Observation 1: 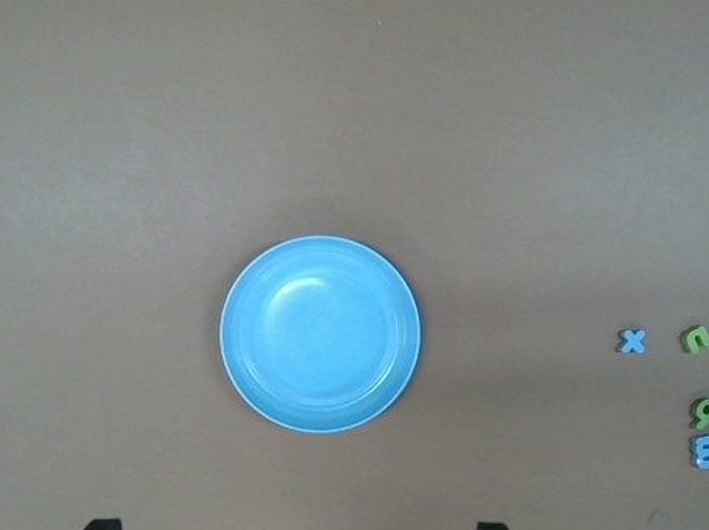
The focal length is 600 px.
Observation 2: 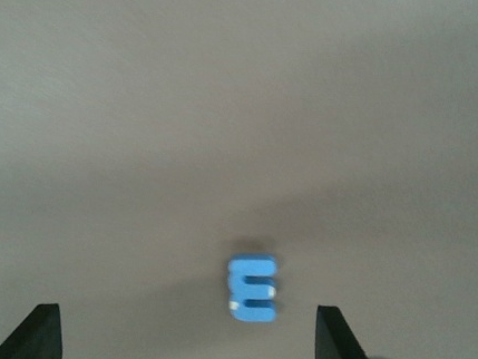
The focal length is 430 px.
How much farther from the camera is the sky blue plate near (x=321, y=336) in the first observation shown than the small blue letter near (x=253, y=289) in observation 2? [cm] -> 38 cm.
